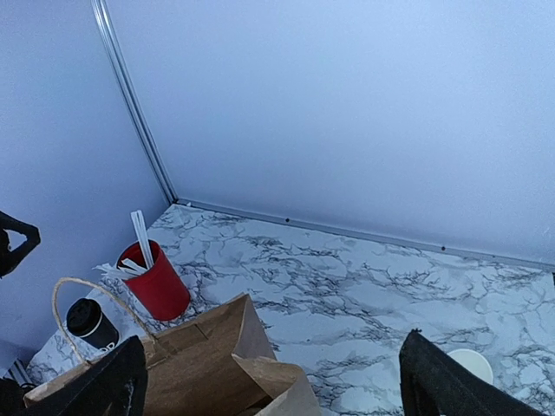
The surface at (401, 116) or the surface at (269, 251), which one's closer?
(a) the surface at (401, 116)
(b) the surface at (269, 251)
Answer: a
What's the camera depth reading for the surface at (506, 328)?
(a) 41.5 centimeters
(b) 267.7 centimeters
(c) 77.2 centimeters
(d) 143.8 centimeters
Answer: a
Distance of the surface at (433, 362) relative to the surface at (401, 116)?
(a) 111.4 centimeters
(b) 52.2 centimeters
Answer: b
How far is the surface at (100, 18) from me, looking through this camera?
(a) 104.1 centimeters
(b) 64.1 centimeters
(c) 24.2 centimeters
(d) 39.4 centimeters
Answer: b
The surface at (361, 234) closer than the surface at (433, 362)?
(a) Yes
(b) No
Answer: b
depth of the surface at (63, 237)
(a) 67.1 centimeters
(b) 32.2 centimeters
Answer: a
